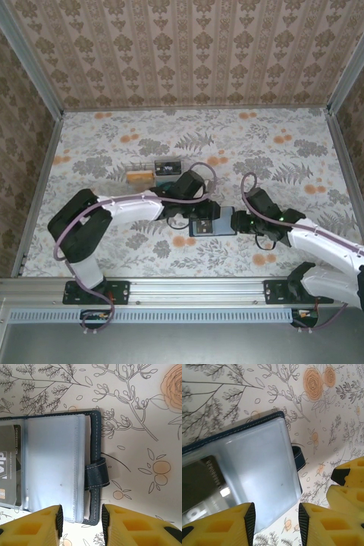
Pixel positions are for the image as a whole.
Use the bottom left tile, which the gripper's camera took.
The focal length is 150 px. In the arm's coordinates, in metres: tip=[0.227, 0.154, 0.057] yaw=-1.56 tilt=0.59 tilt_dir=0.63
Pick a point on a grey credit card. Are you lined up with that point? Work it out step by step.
Grey credit card: at (3, 466)
Spot straight below the gripper: (98, 496)
Error right in the image ≈ -0.104 m
Error up in the image ≈ 0.027 m
Image right, in the arm's axes = (cos(yaw), sin(yaw)) = (cos(-1.56), sin(-1.56)) = (0.011, -1.000)
Image up, in the arm's axes = (-sin(yaw), cos(yaw)) = (1.000, 0.011)
Move = error right × image right + error up × image up = -0.104 × (0.011, -1.000) + 0.027 × (1.000, 0.011) = (0.026, 0.104) m
Target = tip + move = (0.227, 0.154) + (0.026, 0.104) = (0.253, 0.258) m
Distance to move = √(0.026² + 0.104²) = 0.107 m
Lined up (within 0.02 m)? 0.107 ≥ 0.02, so no
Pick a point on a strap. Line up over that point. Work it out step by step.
Strap: at (96, 474)
Spot straight below the gripper: (98, 496)
Error right in the image ≈ 0.000 m
Error up in the image ≈ 0.020 m
Image right, in the arm's axes = (cos(yaw), sin(yaw)) = (cos(-1.56), sin(-1.56)) = (0.011, -1.000)
Image up, in the arm's axes = (-sin(yaw), cos(yaw)) = (1.000, 0.011)
Move = error right × image right + error up × image up = 0.000 × (0.011, -1.000) + 0.020 × (1.000, 0.011) = (0.020, 0.000) m
Target = tip + move = (0.227, 0.154) + (0.020, 0.000) = (0.247, 0.154) m
Distance to move = √(0.020² + 0.000²) = 0.02000 m
Lined up before the move (within 0.02 m)? 0.02000 ≥ 0.02, so no
